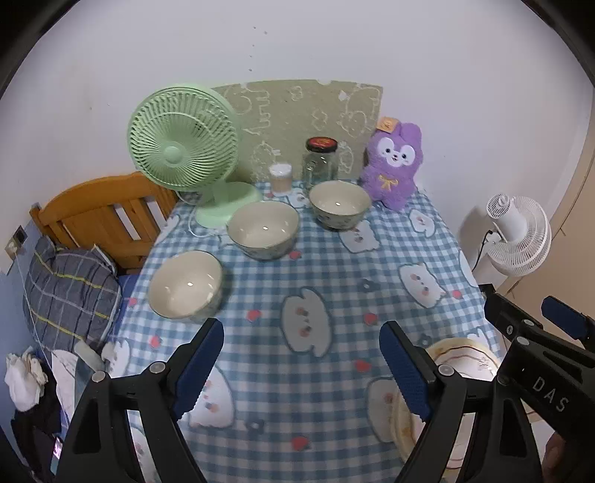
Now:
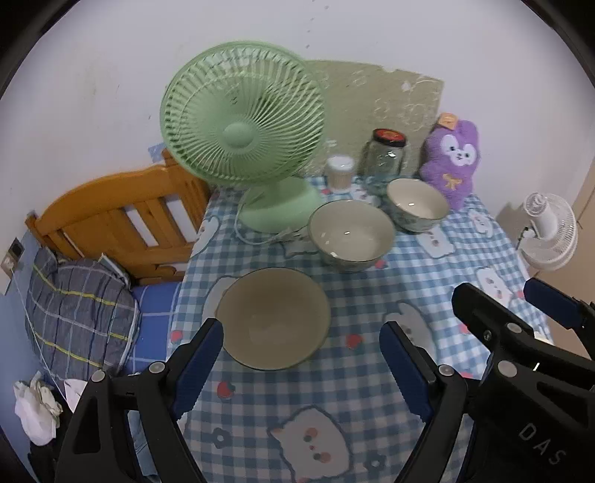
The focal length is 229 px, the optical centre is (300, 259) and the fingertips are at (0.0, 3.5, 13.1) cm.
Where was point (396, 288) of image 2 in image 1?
[304, 276]
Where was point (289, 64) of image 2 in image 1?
[209, 102]
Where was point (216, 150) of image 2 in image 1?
[160, 164]
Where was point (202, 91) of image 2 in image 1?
[152, 122]
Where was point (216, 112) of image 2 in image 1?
[161, 136]
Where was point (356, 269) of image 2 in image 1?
[263, 257]
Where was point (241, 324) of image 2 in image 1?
[162, 298]
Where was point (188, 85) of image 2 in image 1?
[144, 116]
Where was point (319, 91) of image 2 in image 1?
[231, 120]
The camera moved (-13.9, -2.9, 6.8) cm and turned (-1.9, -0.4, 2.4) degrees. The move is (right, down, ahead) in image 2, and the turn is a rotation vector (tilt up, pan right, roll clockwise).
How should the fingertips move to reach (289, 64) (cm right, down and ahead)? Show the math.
In image 1: (209, 102)
Lens distortion: too large to triangulate
Estimated depth ≈ 17.4 cm
Right of the camera ≈ -1.1 cm
Down from the camera ≈ -20.5 cm
From the fingertips = (right, down, depth) − fingertips = (-1.1, -20.5, 17.4) − (0.0, 3.5, 13.1) = (-1.1, -24.0, 4.3) cm
Between the fingers? no
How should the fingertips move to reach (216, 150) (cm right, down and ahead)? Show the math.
In image 1: (160, 164)
Lens distortion: too large to triangulate
Estimated depth ≈ 24.1 cm
Right of the camera ≈ -10.2 cm
Down from the camera ≈ -13.2 cm
From the fingertips = (right, down, depth) − fingertips = (-10.2, -13.2, 24.1) − (0.0, 3.5, 13.1) = (-10.2, -16.7, 11.0) cm
Between the fingers? no
